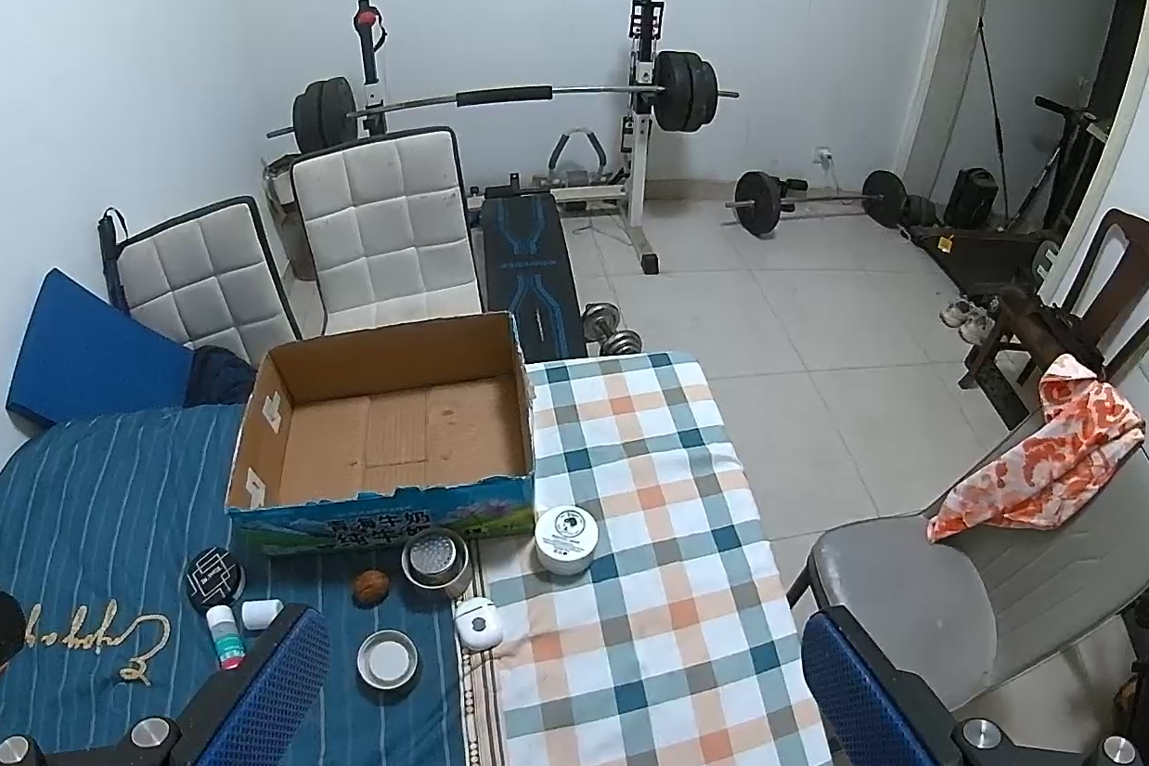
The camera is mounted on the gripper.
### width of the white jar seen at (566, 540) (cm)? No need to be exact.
7 cm

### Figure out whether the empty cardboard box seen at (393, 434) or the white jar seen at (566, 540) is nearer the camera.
The white jar

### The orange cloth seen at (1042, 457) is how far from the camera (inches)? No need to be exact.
28 in

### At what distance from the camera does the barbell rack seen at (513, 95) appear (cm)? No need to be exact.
170 cm

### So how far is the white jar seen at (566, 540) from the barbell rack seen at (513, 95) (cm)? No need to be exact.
172 cm

